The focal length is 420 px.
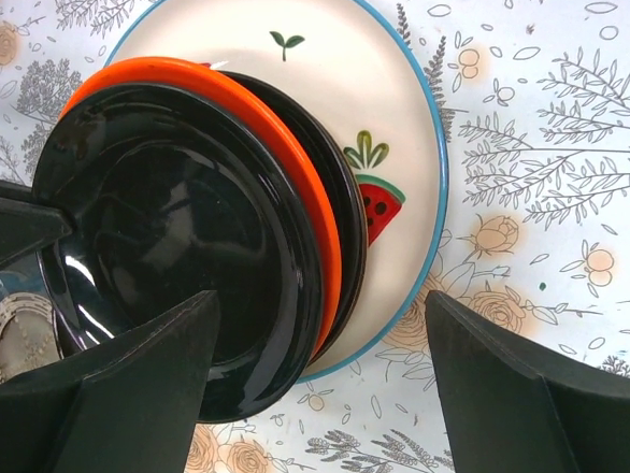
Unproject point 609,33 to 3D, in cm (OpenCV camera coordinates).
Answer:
(12.4, -8.5, 17.5)

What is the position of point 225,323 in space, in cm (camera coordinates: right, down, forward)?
(-3.9, 3.8, 18.6)

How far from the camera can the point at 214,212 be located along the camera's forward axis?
176 mm

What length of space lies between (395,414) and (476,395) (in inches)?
5.35

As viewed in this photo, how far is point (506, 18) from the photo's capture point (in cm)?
18.9

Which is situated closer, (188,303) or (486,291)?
(188,303)

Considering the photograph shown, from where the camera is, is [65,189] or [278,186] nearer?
[278,186]

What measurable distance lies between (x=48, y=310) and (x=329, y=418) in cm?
21.0

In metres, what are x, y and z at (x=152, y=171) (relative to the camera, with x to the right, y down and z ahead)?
(-0.070, -0.028, 0.182)

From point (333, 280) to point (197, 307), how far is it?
0.053m

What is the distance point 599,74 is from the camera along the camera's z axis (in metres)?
0.177

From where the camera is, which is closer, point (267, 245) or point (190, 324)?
point (190, 324)

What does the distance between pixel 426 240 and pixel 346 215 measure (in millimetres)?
37

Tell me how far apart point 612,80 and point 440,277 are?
11.2cm

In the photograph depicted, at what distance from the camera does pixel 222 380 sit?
0.604 feet

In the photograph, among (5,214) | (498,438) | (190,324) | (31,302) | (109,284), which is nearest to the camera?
(498,438)

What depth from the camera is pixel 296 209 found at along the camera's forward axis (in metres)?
0.148

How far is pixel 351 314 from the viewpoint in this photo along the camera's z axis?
7.81 inches

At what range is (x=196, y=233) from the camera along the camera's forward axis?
0.184 meters

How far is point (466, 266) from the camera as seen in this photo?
0.202 metres

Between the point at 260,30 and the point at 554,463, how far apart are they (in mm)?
211

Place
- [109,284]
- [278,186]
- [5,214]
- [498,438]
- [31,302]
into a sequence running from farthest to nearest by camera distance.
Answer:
[31,302] → [109,284] → [5,214] → [278,186] → [498,438]

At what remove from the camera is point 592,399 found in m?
0.055
